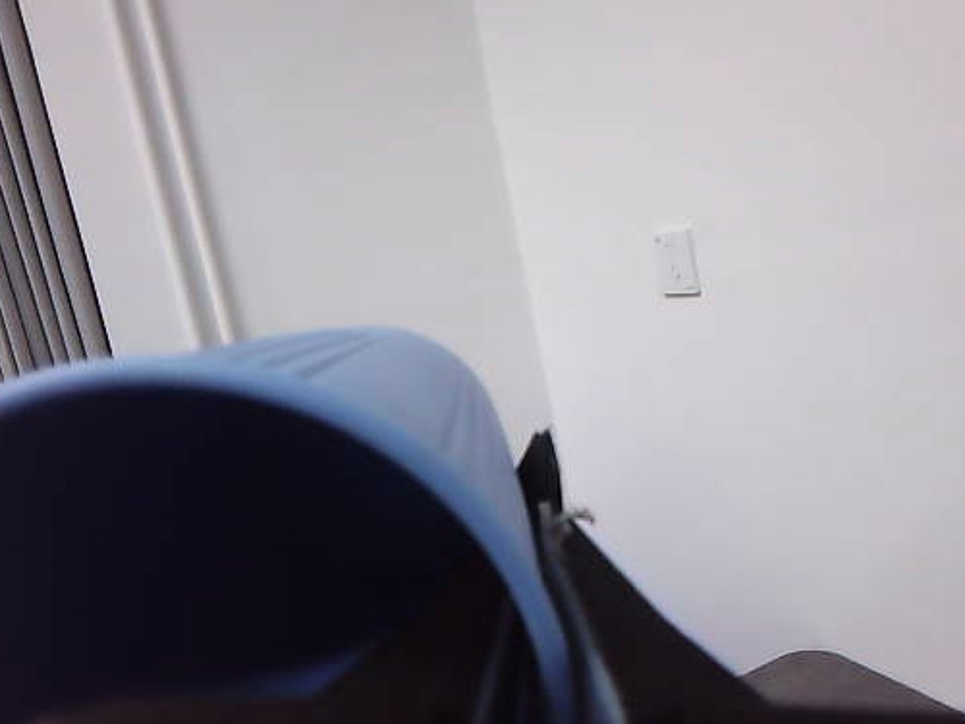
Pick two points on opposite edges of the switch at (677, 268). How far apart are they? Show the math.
Actual span ≈ 8.9 cm
Endpoints: (672, 226), (681, 295)
Span in pixels = √((681 − 672)² + (295 − 226)²) = 70 px
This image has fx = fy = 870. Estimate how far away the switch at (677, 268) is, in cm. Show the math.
Distance from the camera = focal length × actual span / span in pixels = 870 × 8.9 / 70 = 110.6 cm
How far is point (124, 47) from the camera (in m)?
1.211
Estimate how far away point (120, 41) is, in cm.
120.7
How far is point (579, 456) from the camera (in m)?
1.441
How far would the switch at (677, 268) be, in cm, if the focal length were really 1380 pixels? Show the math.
Distance from the camera = focal length × actual span / span in pixels = 1380 × 8.9 / 70 = 175.5 cm
